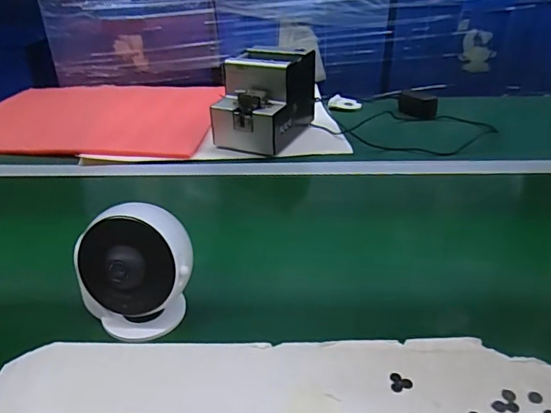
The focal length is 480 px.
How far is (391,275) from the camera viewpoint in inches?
51.47

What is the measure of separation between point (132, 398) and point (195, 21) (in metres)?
0.937

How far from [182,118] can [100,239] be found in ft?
2.026

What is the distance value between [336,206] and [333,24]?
0.440m

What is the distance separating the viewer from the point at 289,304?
4.062 feet

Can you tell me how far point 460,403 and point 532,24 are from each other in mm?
1044

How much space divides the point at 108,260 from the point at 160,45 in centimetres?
85.0

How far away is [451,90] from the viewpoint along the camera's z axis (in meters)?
1.223

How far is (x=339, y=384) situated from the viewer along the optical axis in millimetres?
422

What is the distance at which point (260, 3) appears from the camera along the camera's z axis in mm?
1131

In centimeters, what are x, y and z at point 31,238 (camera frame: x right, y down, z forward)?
(-51.6, 6.8, 98.5)

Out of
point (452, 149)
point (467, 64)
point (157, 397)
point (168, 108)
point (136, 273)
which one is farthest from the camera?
point (467, 64)

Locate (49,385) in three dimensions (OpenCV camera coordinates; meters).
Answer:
(-0.199, 0.158, 0.411)

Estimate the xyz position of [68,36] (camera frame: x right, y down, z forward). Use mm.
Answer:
(-500, -411, 1130)

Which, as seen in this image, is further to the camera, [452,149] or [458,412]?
[452,149]

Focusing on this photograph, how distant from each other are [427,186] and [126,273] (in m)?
1.026

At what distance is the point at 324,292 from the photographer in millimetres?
1242

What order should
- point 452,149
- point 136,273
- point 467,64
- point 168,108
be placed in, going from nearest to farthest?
point 136,273
point 452,149
point 168,108
point 467,64

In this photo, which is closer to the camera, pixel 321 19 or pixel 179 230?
pixel 179 230

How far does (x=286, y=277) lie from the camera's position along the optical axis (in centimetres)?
124.2

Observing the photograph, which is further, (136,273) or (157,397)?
(136,273)

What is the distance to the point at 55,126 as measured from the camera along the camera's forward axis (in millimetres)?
968

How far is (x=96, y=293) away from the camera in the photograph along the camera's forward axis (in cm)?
45.2
